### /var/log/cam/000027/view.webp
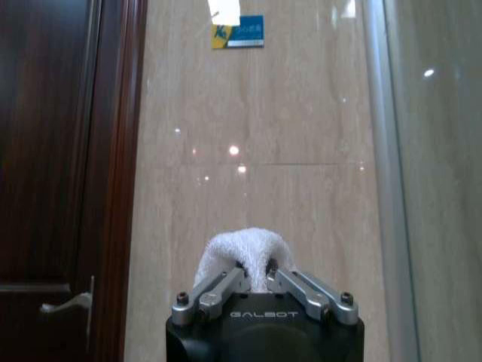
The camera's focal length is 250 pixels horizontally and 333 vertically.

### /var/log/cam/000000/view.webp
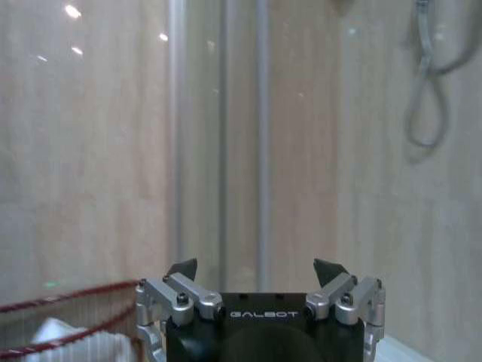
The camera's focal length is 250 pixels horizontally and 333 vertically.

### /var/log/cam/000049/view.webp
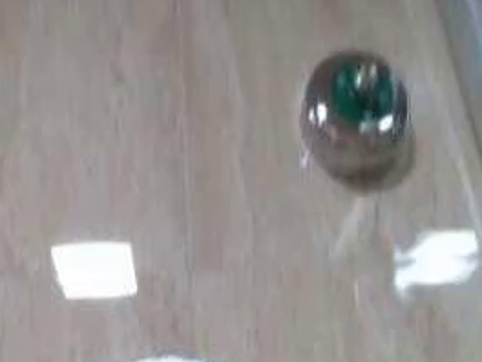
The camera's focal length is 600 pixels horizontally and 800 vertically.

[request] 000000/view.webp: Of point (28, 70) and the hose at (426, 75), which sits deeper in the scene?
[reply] hose at (426, 75)
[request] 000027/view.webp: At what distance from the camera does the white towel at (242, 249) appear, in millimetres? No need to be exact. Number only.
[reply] 185
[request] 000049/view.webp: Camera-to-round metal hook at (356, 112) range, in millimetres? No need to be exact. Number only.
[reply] 525
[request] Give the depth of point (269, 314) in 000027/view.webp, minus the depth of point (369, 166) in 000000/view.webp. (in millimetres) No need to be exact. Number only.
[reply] -945
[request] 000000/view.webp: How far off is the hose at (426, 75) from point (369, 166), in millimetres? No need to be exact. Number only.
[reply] 322
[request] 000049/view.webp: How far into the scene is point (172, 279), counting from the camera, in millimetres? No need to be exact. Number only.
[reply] 467
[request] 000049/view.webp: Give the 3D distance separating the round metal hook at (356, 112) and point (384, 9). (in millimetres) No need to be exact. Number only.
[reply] 129
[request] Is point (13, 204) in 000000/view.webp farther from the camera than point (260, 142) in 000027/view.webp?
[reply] yes
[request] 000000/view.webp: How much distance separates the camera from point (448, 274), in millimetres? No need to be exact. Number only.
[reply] 830
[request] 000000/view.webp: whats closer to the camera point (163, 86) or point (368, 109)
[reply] point (163, 86)
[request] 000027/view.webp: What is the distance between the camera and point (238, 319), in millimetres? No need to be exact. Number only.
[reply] 119
